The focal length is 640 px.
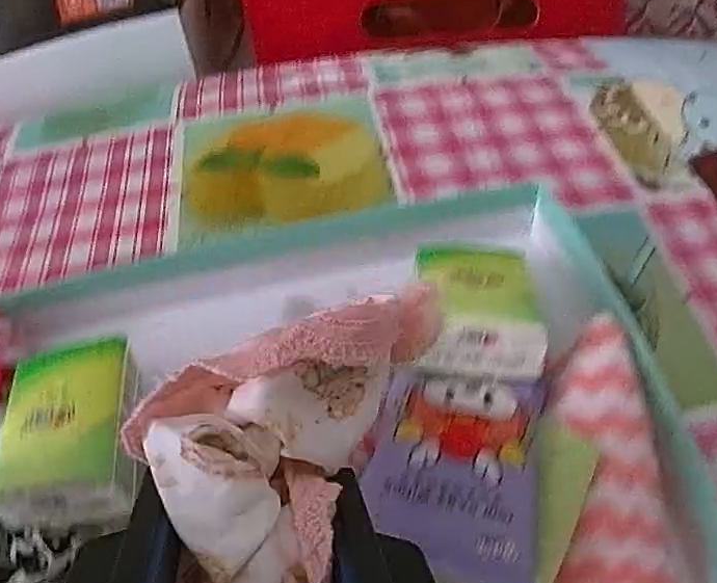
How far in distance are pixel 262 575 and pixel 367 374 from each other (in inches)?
1.71

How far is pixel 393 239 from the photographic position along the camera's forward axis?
0.920 feet

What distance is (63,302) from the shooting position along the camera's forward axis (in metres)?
0.26

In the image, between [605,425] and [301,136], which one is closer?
[605,425]

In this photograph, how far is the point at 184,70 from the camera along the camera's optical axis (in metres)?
0.45

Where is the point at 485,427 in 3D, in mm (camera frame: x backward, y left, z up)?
(-201, -42, -43)

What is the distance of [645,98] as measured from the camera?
367mm

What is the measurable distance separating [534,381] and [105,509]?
5.91 inches

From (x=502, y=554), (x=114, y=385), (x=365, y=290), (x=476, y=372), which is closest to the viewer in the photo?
(x=502, y=554)

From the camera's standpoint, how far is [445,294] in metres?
0.23

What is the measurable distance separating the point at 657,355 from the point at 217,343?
18.8cm

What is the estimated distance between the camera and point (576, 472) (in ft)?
0.63

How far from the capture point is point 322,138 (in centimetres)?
35.3

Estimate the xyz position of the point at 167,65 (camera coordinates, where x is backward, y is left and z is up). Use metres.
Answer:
(-0.443, 0.138, 0.171)

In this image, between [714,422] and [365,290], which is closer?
[714,422]

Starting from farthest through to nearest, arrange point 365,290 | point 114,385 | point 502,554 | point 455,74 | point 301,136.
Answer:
point 455,74 → point 301,136 → point 365,290 → point 114,385 → point 502,554

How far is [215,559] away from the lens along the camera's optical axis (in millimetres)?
91

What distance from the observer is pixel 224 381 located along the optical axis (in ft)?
0.36

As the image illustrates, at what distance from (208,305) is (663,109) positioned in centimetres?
29.9

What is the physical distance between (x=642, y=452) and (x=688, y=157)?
0.21 meters

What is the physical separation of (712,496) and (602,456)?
4.2 centimetres

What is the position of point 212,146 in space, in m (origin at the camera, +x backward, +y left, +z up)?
(-0.357, 0.083, 0.085)

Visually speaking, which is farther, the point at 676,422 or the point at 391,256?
the point at 391,256
